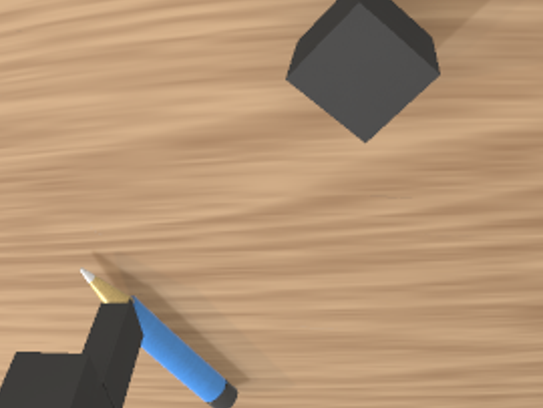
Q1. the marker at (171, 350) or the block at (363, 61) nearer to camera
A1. The block

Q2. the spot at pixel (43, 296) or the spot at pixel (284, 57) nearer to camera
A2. The spot at pixel (284, 57)

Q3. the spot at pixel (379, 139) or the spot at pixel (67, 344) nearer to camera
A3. The spot at pixel (379, 139)

